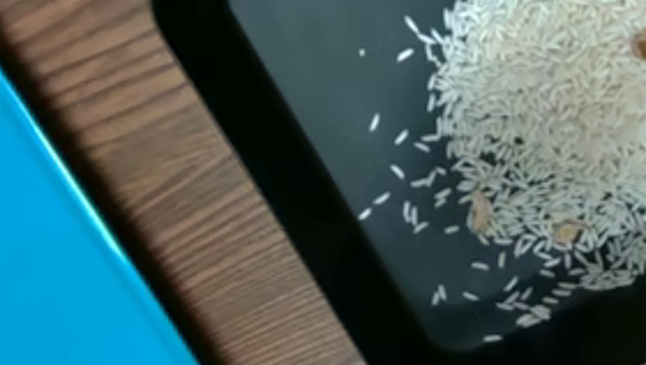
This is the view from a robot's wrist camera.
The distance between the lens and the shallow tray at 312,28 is 26.2 centimeters.
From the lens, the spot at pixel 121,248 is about 28.3 centimeters away.
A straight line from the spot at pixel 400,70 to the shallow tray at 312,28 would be 3.3 centimeters long.
